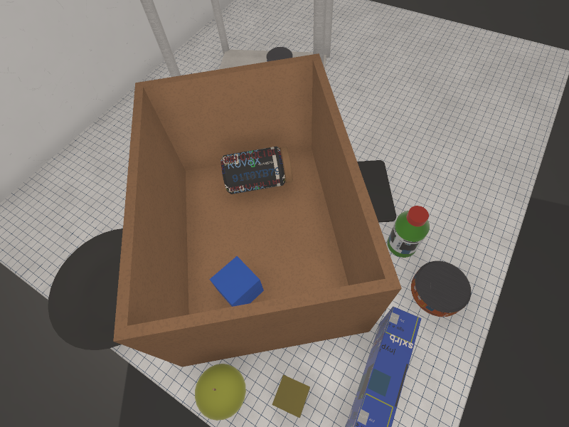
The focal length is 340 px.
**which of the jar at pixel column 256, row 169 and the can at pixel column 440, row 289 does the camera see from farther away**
jar

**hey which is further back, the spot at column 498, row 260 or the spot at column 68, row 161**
spot at column 68, row 161

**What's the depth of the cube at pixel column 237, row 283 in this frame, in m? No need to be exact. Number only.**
0.54

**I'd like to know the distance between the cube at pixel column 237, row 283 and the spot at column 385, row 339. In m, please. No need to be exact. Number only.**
0.23

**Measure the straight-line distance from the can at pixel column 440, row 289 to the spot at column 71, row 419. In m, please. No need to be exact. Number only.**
1.38

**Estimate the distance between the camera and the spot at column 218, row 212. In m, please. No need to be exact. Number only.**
0.67

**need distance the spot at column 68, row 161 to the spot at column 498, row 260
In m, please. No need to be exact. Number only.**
0.89

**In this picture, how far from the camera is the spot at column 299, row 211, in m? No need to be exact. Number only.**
0.66

